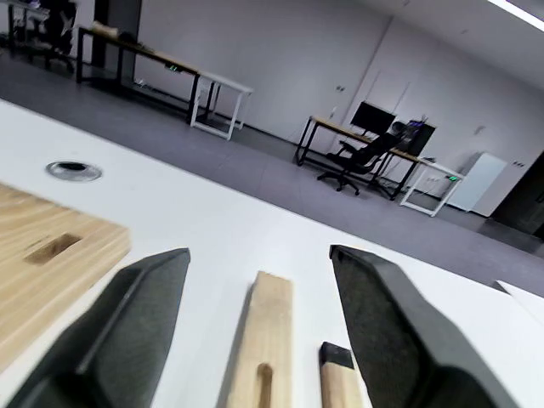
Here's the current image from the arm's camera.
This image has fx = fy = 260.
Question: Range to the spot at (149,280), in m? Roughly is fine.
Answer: ~0.07 m

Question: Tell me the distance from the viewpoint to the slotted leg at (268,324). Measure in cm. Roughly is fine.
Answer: ~18 cm

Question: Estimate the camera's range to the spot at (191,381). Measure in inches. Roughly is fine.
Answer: ~6 in

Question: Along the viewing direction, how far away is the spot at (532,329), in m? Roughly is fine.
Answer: ~0.35 m

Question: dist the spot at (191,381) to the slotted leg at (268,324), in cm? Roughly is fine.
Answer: ~6 cm

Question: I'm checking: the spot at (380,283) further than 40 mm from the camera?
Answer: yes

